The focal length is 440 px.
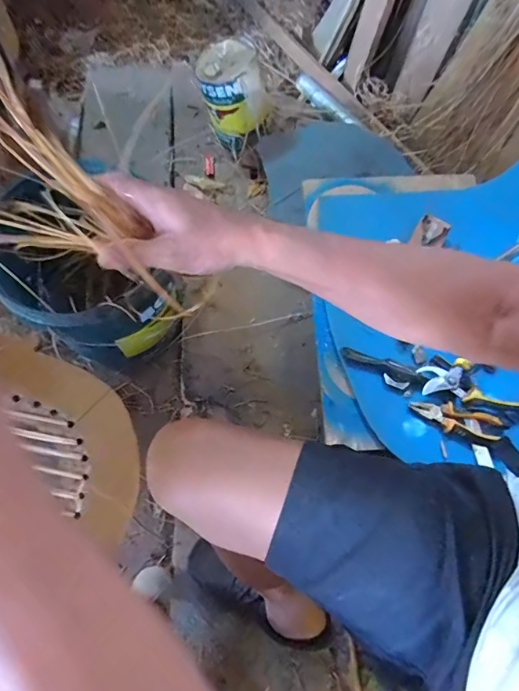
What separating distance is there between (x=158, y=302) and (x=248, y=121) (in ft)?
2.16

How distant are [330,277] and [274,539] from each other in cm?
25.7

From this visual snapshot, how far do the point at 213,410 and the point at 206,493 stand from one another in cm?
50.6

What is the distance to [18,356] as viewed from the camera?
14.08 inches

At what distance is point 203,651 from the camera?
0.76 meters

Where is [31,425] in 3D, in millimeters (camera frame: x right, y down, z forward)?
(-183, 65, 352)

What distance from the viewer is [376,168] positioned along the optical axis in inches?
42.43

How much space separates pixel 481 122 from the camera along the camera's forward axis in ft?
3.15

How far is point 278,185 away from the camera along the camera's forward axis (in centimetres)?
112.2

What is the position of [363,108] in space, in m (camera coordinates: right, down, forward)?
(0.290, -0.663, 1.220)

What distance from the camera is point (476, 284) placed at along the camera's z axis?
344mm

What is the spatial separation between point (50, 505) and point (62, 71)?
1.71 metres

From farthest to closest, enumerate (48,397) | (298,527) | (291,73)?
(291,73) > (298,527) > (48,397)

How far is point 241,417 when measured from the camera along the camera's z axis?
92.5 centimetres

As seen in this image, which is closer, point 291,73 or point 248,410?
point 248,410

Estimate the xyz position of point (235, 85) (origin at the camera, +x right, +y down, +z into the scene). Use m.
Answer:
(-0.058, -0.636, 1.068)

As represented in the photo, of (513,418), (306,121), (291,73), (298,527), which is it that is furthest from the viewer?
(291,73)

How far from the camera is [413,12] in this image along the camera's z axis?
3.646 feet

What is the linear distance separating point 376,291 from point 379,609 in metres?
0.29

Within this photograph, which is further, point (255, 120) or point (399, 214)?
point (255, 120)

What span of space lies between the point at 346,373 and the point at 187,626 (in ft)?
1.73

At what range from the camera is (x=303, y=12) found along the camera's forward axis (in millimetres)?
1586

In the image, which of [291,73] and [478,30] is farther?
[291,73]
